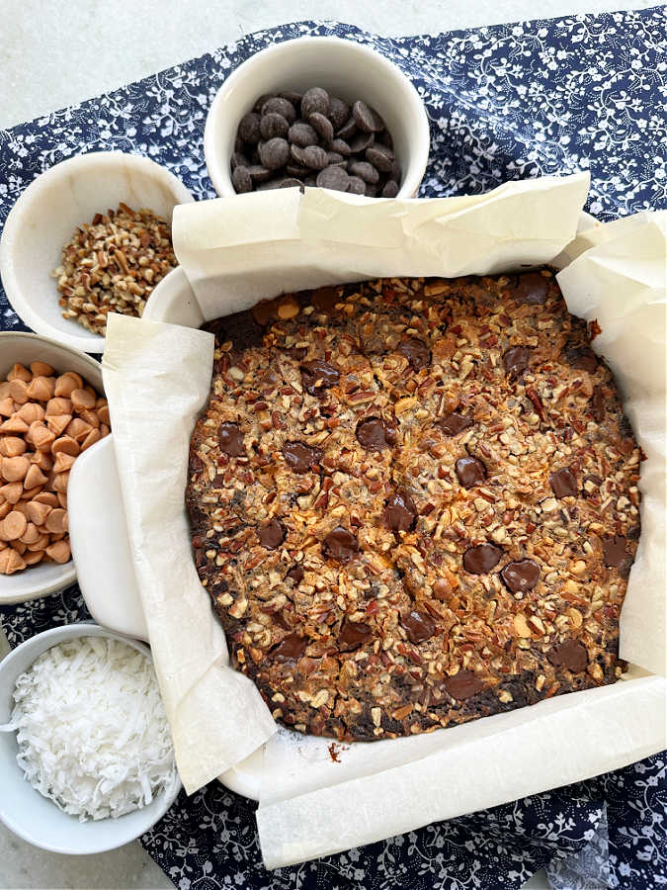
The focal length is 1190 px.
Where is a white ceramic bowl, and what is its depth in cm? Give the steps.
Pixel: (338, 80)
Endpoints: (213, 100), (423, 104)
Size in the image = sqrt((423 - 213)^2 + (104 - 100)^2) = 210 px
True size ≈ 9.5 cm
Distance from the camera = focal length * true size / size in the image = 1190 * 9.5 / 210 = 53.8 cm
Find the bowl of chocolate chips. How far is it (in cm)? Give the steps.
Pixel: (318, 123)
Endpoints: (208, 121), (427, 125)
Size in the image = sqrt((427 - 208)^2 + (125 - 121)^2) = 219 px
True size ≈ 10.1 cm
Distance from the camera = focal length * true size / size in the image = 1190 * 10.1 / 219 = 54.9 cm
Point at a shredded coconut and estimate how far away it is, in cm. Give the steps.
Pixel: (93, 728)
Endpoints: (67, 641), (121, 815)
Size in the image = sqrt((121 - 67)^2 + (815 - 641)^2) = 182 px
True size ≈ 8.1 cm
Distance from the camera = focal length * true size / size in the image = 1190 * 8.1 / 182 = 53.0 cm
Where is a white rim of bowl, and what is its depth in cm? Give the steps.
Pixel: (279, 48)
Endpoints: (208, 116), (425, 110)
Size in the image = sqrt((425 - 208)^2 + (116 - 110)^2) = 217 px
True size ≈ 9.8 cm
Distance from the camera = focal length * true size / size in the image = 1190 * 9.8 / 217 = 53.7 cm
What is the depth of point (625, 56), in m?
0.609
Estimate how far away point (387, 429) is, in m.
0.499
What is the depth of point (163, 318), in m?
0.500
